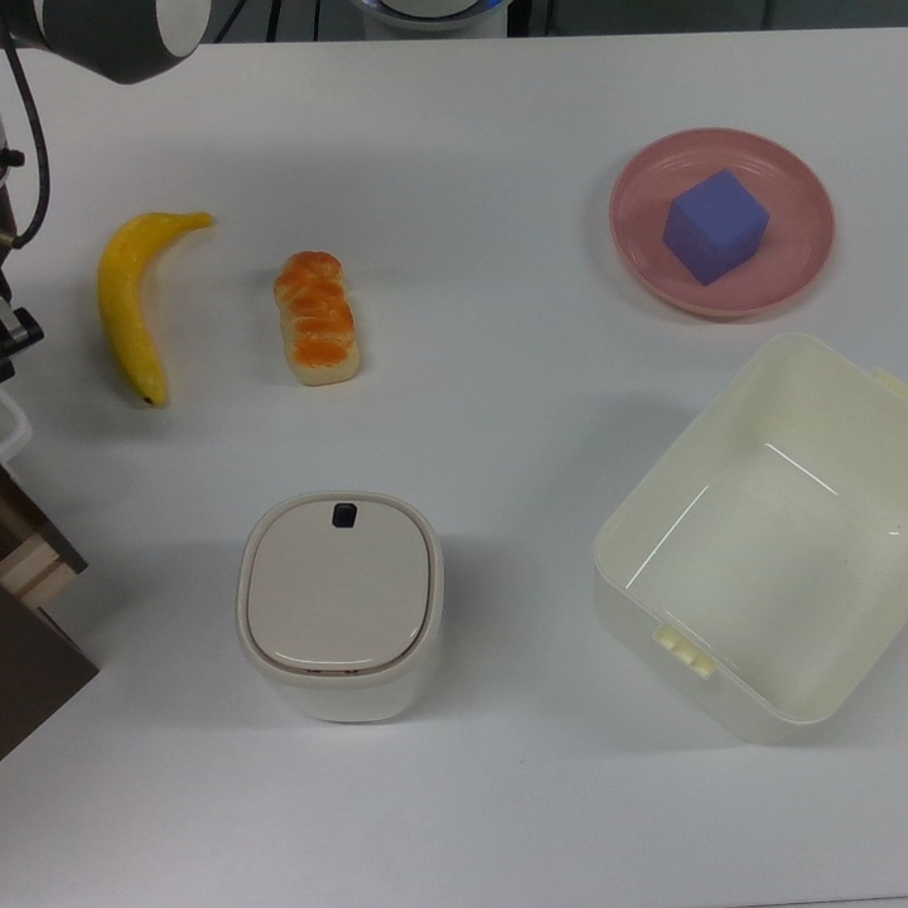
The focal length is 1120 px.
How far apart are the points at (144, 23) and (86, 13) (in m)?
0.03
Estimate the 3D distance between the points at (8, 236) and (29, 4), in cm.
14.9
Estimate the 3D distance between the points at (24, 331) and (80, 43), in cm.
19.3
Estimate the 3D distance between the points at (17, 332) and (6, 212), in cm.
7.4
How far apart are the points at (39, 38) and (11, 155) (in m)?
0.07
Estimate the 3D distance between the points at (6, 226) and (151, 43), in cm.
15.8
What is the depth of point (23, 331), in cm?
70.0
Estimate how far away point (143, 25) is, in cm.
58.3
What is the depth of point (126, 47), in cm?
59.1
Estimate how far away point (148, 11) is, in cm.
58.0
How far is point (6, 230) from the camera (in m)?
0.67
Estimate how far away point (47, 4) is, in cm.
58.0
